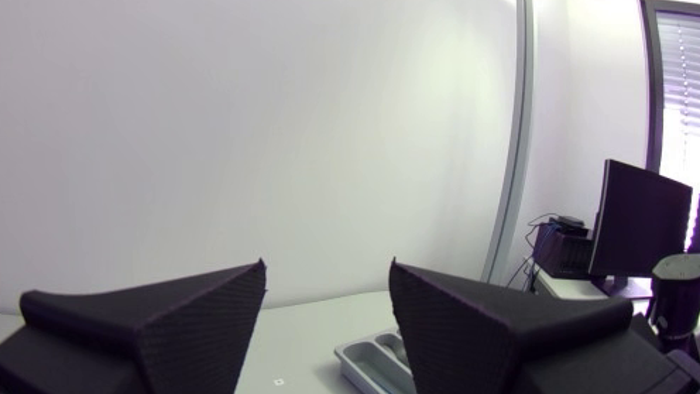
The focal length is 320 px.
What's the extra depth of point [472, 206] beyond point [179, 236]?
Approximately 58.4 cm.
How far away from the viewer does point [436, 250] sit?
Approximately 114.7 cm.
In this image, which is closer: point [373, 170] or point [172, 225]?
Point [172, 225].
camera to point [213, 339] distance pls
Approximately 6.5 cm.
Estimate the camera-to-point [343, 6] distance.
Approximately 72.9 cm.
